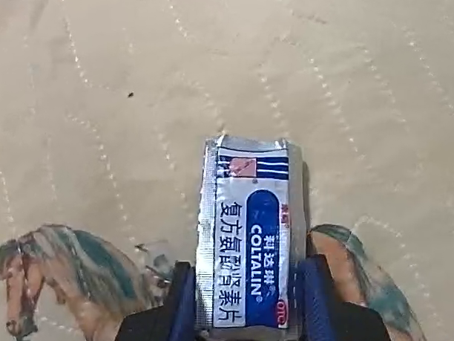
Q1. The sachet located at x=251, y=244 doesn't move. Which direction in the frame, up or down, does the cushion located at x=32, y=58 have to travel to reach it?
(A) up (B) down
A1. B

Q2. In the picture, would the cushion located at x=32, y=58 be moved right or left to get to the sachet located at x=251, y=244?
(A) right (B) left
A2. A

Q3. Does the sachet located at x=251, y=244 span less than 42 mm in width?
(A) Yes (B) No
A3. A

